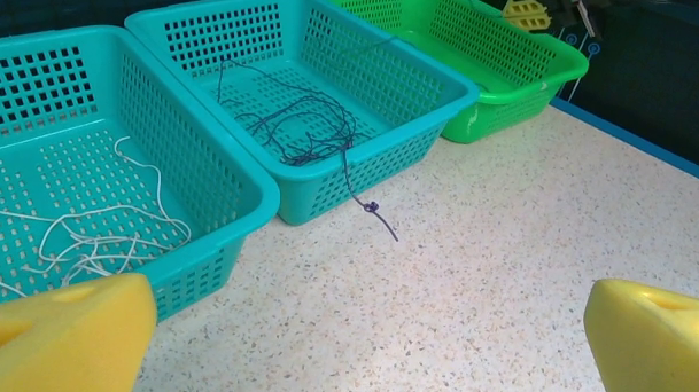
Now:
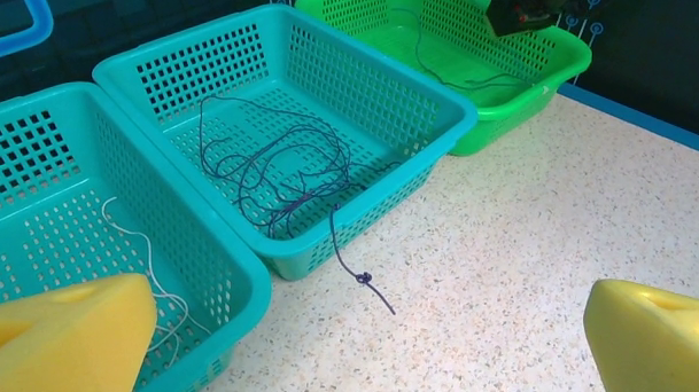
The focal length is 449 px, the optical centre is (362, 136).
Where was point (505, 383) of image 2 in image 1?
[477, 339]
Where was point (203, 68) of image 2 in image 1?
[224, 36]
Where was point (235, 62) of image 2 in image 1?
[254, 36]
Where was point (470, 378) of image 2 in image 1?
[444, 332]
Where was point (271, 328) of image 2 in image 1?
[259, 266]
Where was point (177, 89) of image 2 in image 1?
[197, 53]
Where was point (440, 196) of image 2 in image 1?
[431, 177]
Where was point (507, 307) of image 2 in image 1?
[486, 277]
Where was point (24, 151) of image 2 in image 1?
[50, 82]
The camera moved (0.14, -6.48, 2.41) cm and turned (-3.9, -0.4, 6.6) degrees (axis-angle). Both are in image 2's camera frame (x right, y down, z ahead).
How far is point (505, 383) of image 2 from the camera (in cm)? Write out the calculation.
Match in image 1: (477, 339)
Lens distortion: small
Without the rotation = (477, 339) rotated by (3.9, 0.4, -6.6) degrees = (498, 289)
Disparity in y = 289 - 383 = -94 px
Pixels from centre = 289 - 136 = 153 px
Depth = (focal length * move down - pixels from centre * move ahead) / disparity = (449 * (-6.48) - 153 * 2.41) / (-94) = (-2909.52 - 368.73) / (-94) = -3278.25 / (-94) = 34.9 cm
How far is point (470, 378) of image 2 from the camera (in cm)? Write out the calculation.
Match in image 1: (444, 332)
Lens distortion: small
Without the rotation = (444, 332) rotated by (3.9, 0.4, -6.6) degrees = (465, 286)
Disparity in y = 286 - 378 = -92 px
Pixels from centre = 286 - 136 = 150 px
Depth = (focal length * move down - pixels from centre * move ahead) / disparity = (449 * (-6.48) - 150 * 2.41) / (-92) = (-2909.52 - 361.5) / (-92) = -3271.02 / (-92) = 35.6 cm
